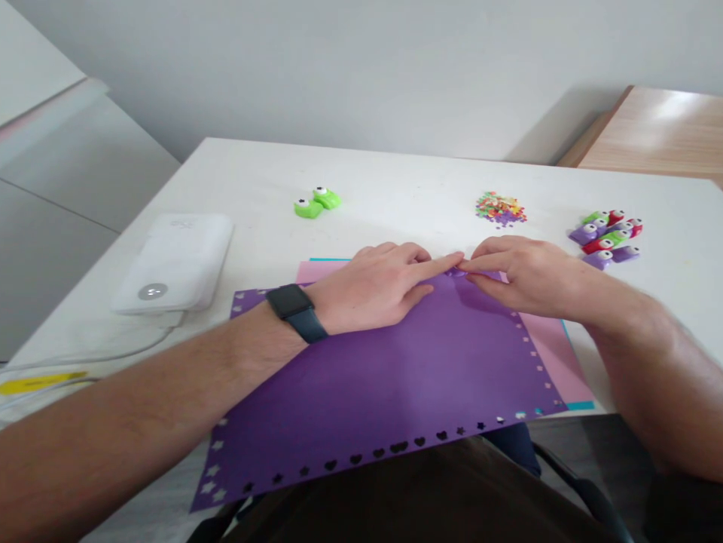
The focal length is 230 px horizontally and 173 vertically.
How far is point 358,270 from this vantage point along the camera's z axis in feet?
0.72

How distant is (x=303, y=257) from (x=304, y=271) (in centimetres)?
2.5

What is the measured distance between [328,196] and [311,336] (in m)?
0.24

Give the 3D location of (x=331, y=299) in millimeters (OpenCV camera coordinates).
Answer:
(-21, 28, 198)

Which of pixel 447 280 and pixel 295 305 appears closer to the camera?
pixel 295 305

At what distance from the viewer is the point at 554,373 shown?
20.0 centimetres

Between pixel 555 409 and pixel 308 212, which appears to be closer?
pixel 555 409

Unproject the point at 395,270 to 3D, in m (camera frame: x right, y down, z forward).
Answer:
(0.030, -0.002, 0.207)

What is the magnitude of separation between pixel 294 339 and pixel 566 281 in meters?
0.21

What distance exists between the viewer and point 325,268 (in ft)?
0.99

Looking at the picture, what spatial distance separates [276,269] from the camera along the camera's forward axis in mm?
306

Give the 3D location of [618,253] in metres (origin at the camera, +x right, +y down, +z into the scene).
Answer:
(0.350, -0.033, 0.241)

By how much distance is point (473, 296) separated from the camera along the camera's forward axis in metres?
0.26

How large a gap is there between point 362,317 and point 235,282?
0.17 metres

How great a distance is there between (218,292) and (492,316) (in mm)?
298

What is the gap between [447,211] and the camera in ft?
1.09

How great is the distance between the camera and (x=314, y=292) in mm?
210

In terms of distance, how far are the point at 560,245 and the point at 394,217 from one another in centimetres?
25.0

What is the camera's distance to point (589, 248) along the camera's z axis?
10.18 inches

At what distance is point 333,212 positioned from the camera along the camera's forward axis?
1.149ft
